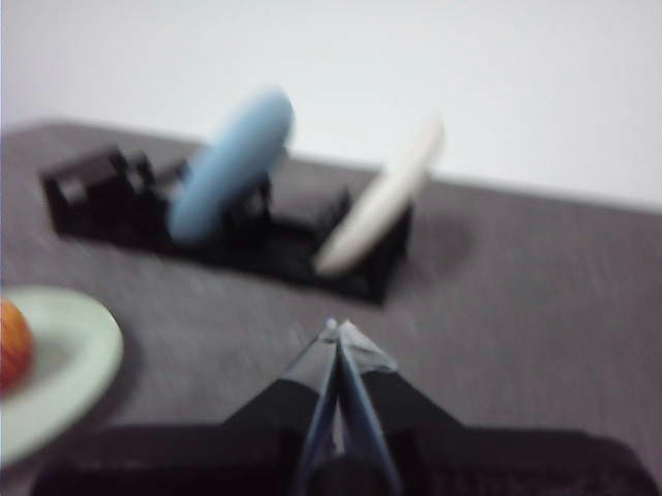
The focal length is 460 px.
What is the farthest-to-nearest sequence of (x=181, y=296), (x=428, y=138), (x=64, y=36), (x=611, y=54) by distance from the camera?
1. (x=64, y=36)
2. (x=611, y=54)
3. (x=181, y=296)
4. (x=428, y=138)

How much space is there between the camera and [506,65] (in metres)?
0.693

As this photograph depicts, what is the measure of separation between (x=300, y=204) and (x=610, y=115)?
468 mm

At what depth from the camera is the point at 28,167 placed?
0.743 metres

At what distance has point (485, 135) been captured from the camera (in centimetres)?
74.7

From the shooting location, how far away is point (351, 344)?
116 mm

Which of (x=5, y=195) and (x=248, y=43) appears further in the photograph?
(x=248, y=43)

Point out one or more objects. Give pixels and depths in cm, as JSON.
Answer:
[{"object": "rack", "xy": [115, 202], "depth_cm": 55.4}, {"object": "apple", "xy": [12, 346], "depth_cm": 32.5}]

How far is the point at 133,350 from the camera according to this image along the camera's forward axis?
15.56 inches

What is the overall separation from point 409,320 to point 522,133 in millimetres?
432

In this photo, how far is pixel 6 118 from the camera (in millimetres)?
1025

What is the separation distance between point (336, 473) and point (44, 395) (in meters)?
0.348

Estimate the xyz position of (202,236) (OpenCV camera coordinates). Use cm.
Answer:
(-14.3, -1.1, 48.8)

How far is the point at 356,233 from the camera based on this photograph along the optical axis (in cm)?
40.1

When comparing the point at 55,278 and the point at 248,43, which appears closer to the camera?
the point at 55,278

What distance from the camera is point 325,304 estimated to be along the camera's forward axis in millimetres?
464

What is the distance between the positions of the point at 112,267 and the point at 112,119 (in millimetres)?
571

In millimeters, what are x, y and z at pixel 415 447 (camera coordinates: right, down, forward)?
(10, 25, 59)
